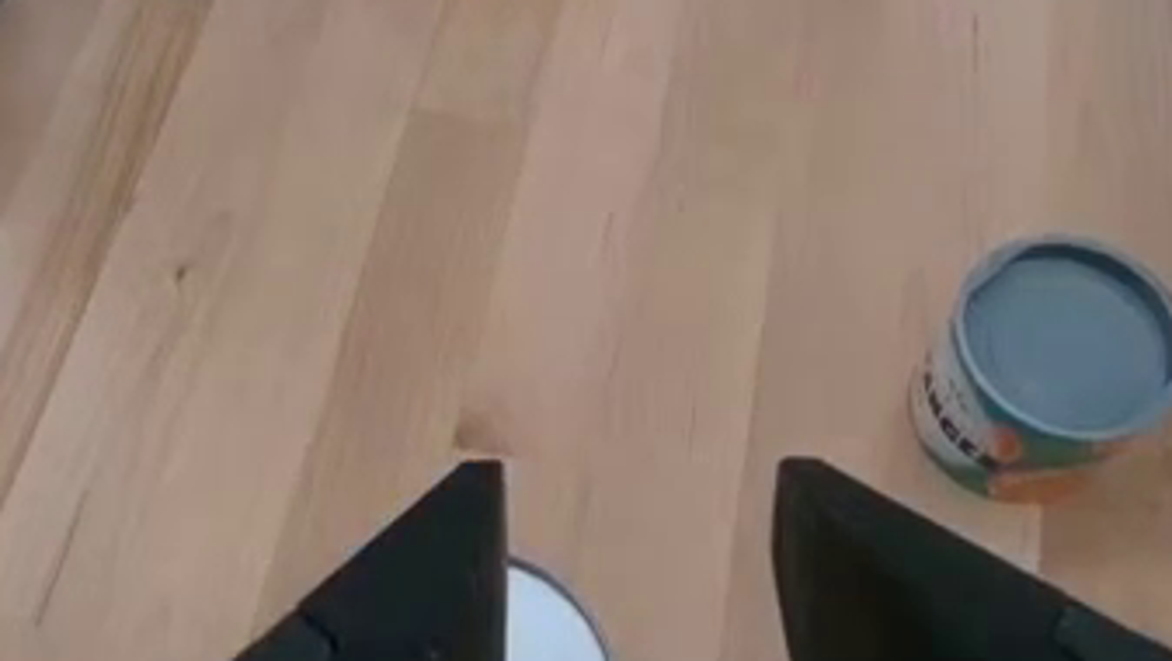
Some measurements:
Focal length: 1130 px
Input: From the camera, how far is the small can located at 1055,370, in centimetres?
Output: 32.1
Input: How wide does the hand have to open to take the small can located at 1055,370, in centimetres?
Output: 8.2
